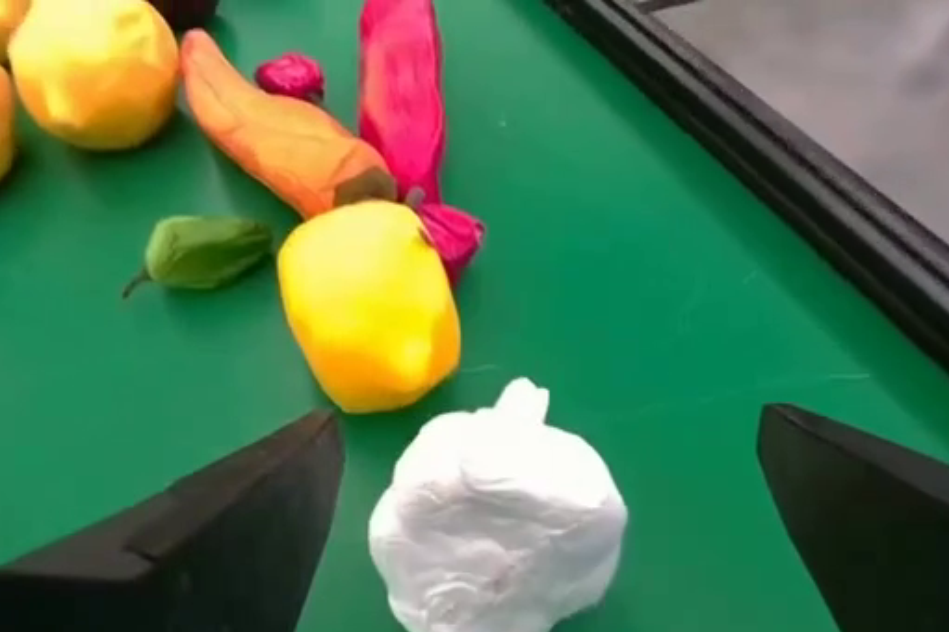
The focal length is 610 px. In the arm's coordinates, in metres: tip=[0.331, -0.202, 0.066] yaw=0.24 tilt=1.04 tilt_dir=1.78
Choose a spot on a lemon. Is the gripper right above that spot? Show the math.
Lemon: at (91, 49)
Spot straight below the gripper: (533, 487)
Gap right in the image ≈ -0.151 m
Gap up in the image ≈ 0.158 m
Image right, in the arm's axes = (cos(yaw), sin(yaw)) = (cos(0.24), sin(0.24)) = (0.971, 0.238)
Image up, in the arm's axes = (-sin(yaw), cos(yaw)) = (-0.238, 0.971)
Move = gap right * image right + gap up * image up = -0.151 * (0.971, 0.238) + 0.158 * (-0.238, 0.971) = (-0.184, 0.117) m
Target = tip + move = (0.331, -0.202) + (-0.184, 0.117) = (0.147, -0.085) m
Length of the move = sqrt((-0.184)^2 + 0.117^2) = 0.218 m
Lined up (within 0.02 m)? 0.218 >= 0.02, so no
